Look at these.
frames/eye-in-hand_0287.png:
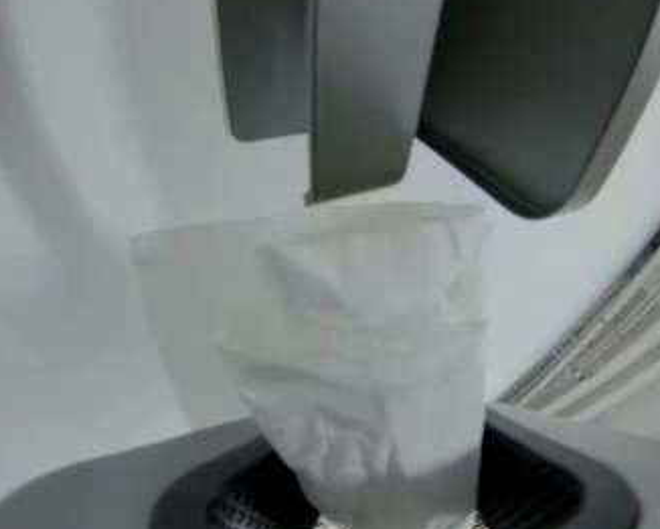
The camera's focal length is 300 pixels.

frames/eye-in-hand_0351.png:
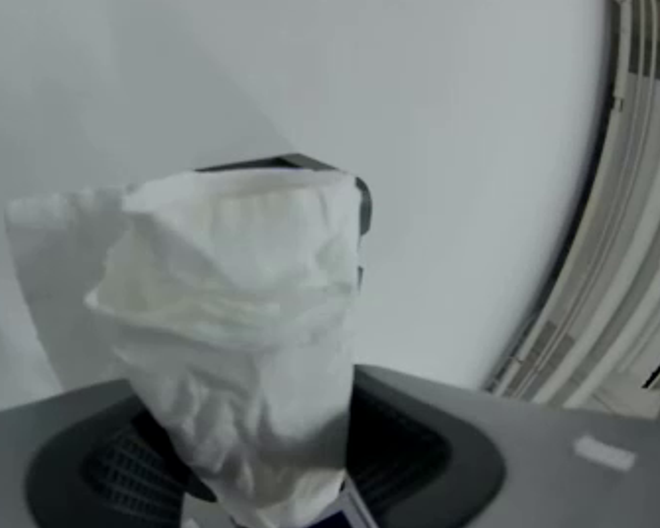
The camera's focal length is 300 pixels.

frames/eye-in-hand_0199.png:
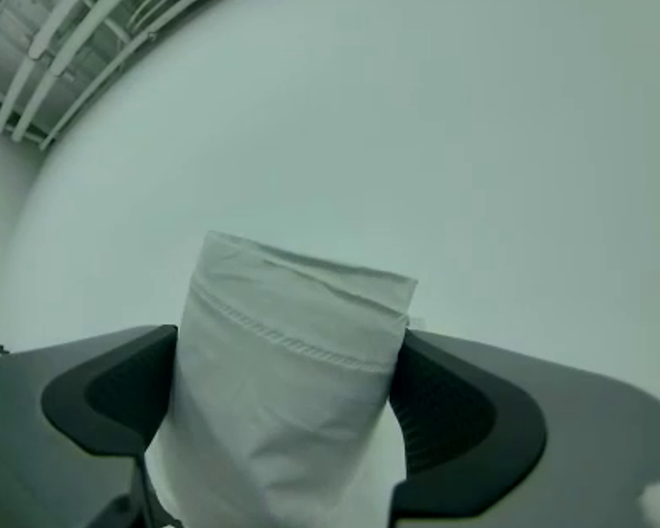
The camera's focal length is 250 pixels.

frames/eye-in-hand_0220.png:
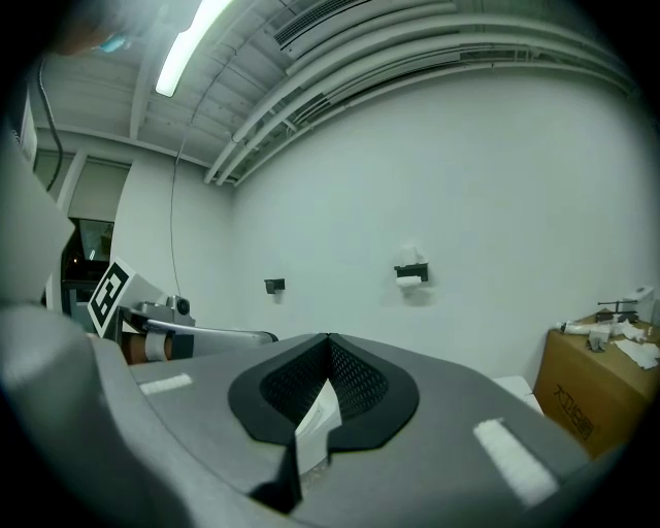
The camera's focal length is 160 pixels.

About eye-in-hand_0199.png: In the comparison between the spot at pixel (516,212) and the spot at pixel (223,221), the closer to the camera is the spot at pixel (516,212).
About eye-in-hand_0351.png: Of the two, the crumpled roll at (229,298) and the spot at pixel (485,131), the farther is the spot at pixel (485,131).
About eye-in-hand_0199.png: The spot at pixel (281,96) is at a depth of 28.4 cm.
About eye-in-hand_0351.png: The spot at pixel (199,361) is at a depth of 5.6 cm.
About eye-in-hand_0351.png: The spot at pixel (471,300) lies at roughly 69.4 cm from the camera.
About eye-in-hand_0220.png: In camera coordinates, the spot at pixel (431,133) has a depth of 71.1 cm.
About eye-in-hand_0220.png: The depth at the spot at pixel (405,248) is 82.0 cm.
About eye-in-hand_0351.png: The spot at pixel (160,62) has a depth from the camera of 14.1 cm.
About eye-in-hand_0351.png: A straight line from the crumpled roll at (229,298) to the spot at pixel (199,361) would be 1.5 cm long.
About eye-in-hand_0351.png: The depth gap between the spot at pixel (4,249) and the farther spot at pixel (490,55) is 19.9 cm.
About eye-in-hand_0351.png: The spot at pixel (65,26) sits 9.4 cm from the camera.
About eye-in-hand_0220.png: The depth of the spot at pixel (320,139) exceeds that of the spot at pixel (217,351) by 109.7 cm.
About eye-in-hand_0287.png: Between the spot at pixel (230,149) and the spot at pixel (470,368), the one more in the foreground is the spot at pixel (470,368).
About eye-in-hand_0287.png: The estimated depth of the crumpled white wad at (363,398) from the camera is 6.5 cm.
